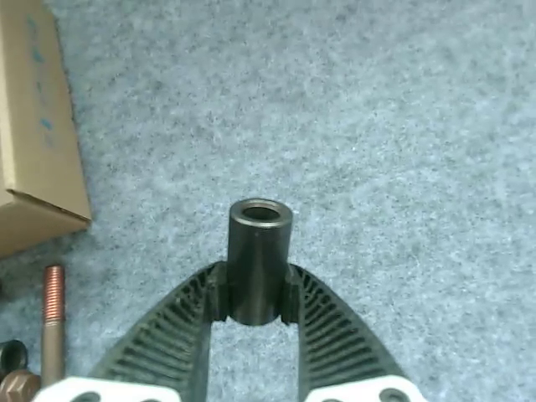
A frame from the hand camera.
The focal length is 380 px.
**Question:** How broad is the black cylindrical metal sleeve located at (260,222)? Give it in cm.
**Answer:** 1.7cm

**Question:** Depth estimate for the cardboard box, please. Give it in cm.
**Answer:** 16.5cm

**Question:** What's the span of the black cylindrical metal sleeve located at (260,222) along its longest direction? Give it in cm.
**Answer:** 3.8cm

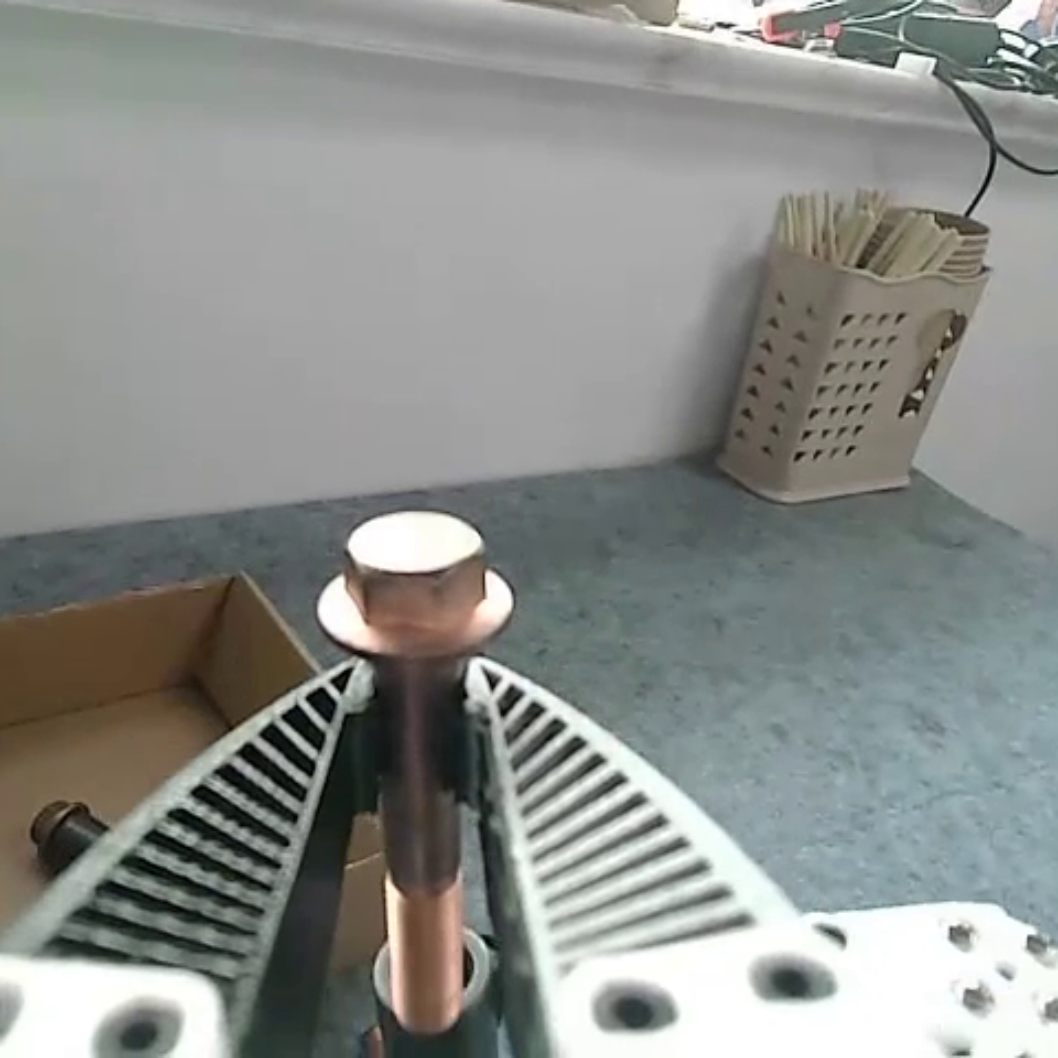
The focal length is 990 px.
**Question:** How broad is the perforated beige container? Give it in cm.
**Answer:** 13.7cm

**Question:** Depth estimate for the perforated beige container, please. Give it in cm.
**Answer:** 61.7cm

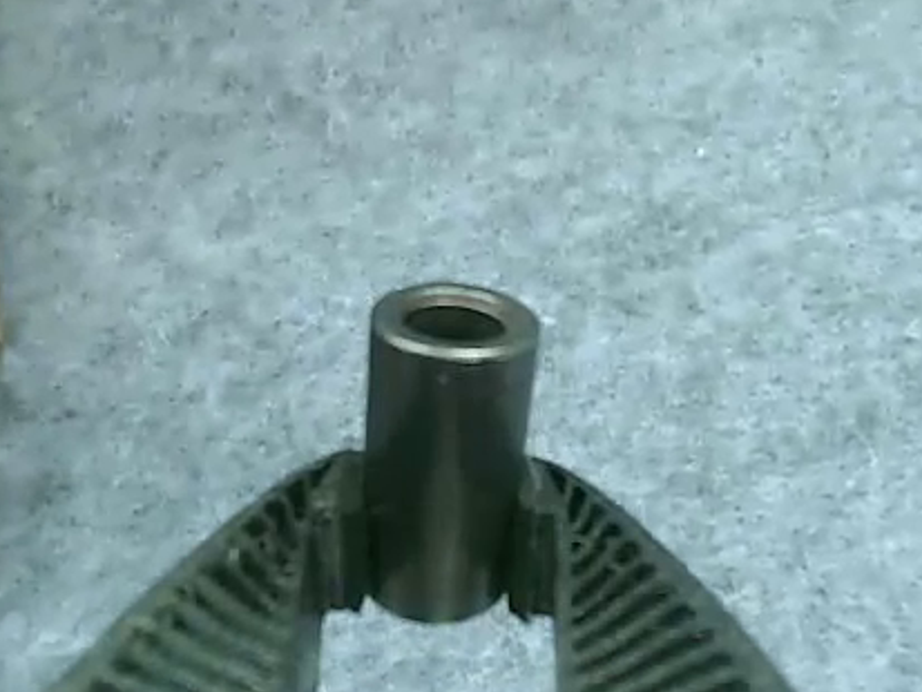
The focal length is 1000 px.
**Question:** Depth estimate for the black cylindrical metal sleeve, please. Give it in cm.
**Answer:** 10.5cm

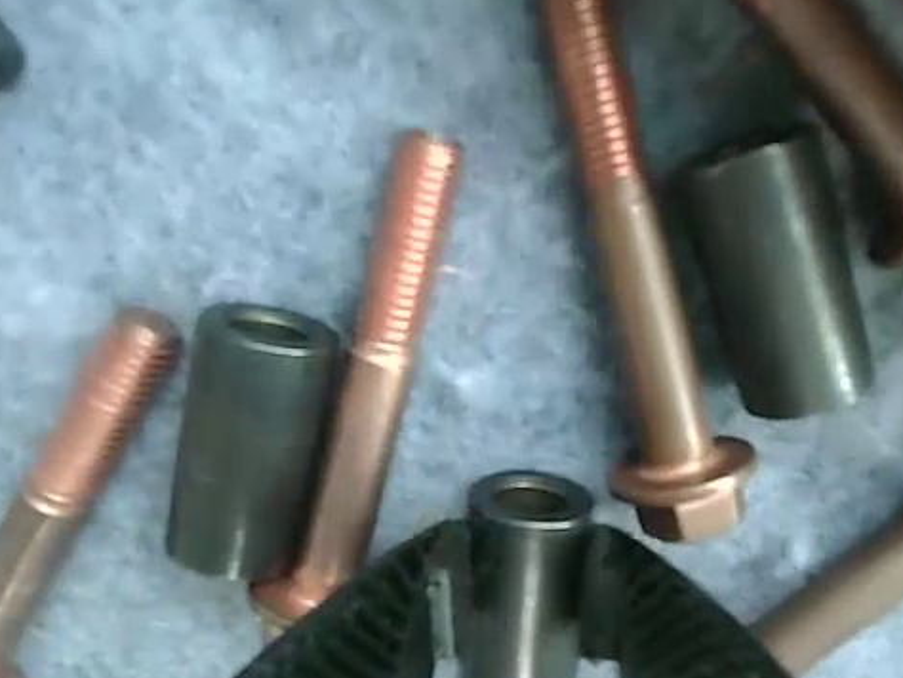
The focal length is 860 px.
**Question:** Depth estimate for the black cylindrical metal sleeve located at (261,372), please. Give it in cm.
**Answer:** 10.6cm

